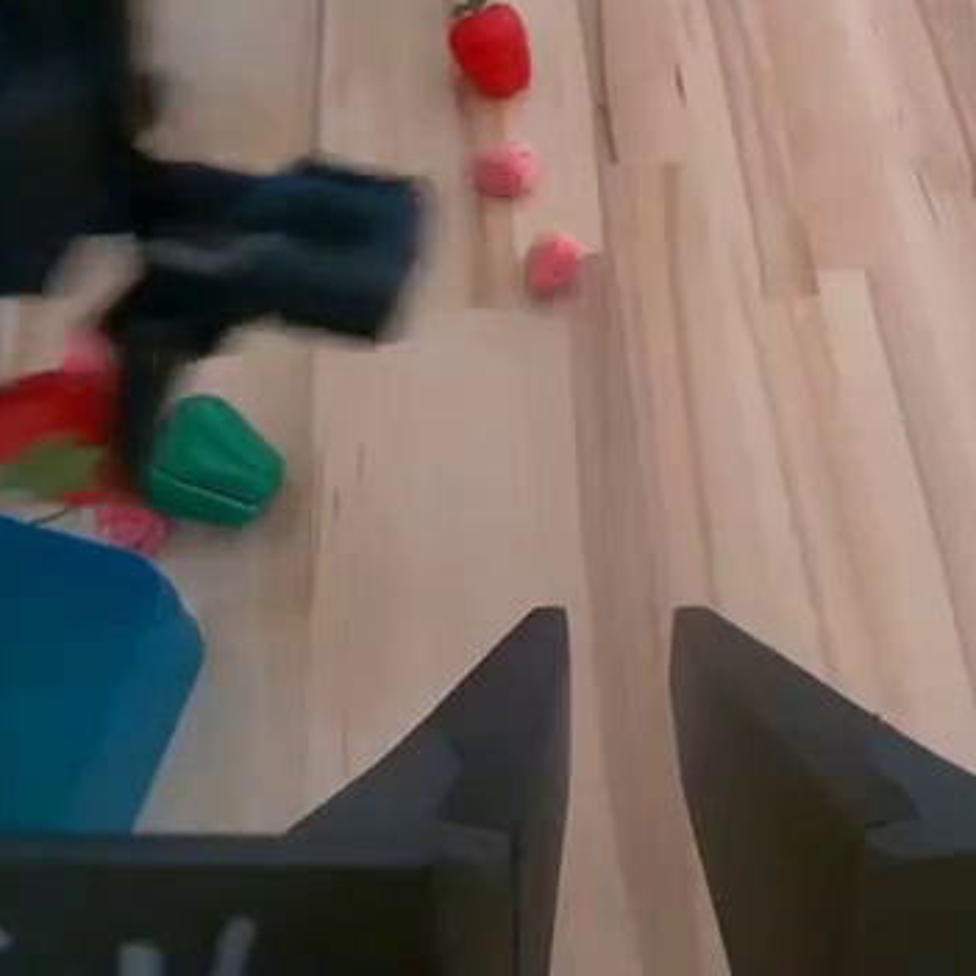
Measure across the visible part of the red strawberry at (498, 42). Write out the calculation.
Physical size ≈ 3.7 cm
Edges: (454, 57), (525, 33)
Apparent size = √((525 - 454)² + (57 - 33)²) = 75 px
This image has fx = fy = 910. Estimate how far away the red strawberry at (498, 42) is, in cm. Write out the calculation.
Depth = focal length × physical size / apparent size = 910 × 3.7 / 75 = 44.9 cm
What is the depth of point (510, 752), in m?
0.068
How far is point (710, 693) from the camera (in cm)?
8.6
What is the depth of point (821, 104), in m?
0.460
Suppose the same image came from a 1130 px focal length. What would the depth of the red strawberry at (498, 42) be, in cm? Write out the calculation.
Depth = focal length × physical size / apparent size = 1130 × 3.7 / 75 = 55.7 cm
